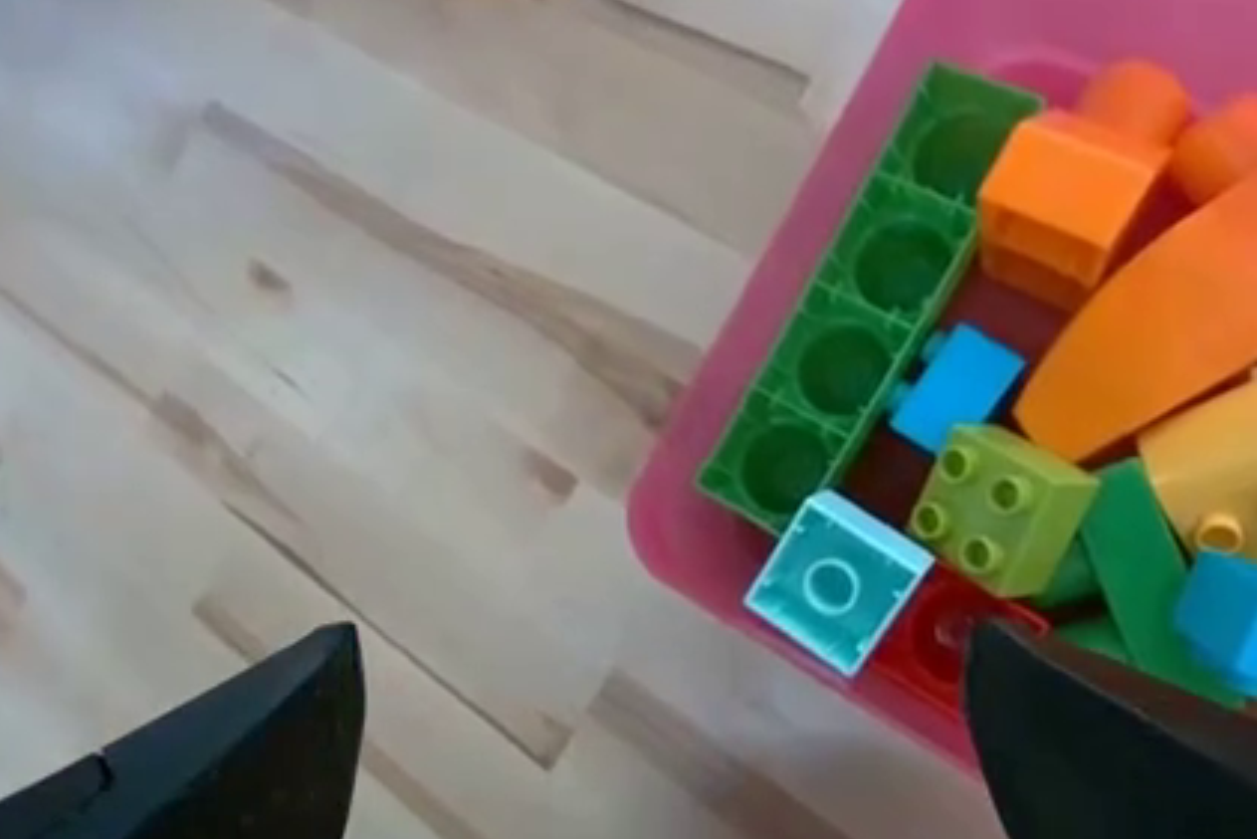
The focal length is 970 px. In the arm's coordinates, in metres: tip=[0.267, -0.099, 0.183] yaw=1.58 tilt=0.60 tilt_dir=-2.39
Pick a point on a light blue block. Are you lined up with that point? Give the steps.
Light blue block: pixel (843, 571)
Going straight down, the gripper lands at: (870, 627)
Offset right in the picture: about -0.007 m
Offset up in the picture: about 0.013 m
Picture right, in the arm's axes = (cos(yaw), sin(yaw)) = (cos(1.58), sin(1.58)) = (-0.009, 1.000)
Picture up, in the arm's axes = (-sin(yaw), cos(yaw)) = (-1.000, -0.009)
Move = offset right * picture right + offset up * picture up = -0.007 * (-0.009, 1.000) + 0.013 * (-1.000, -0.009) = (-0.013, -0.007) m
Goal = tip + move = (0.267, -0.099) + (-0.013, -0.007) = (0.254, -0.106) m
Length of the move = sqrt((-0.013)^2 + (-0.007)^2) = 0.015 m
Lined up (within 0.02 m)? 0.015 < 0.02, so yes
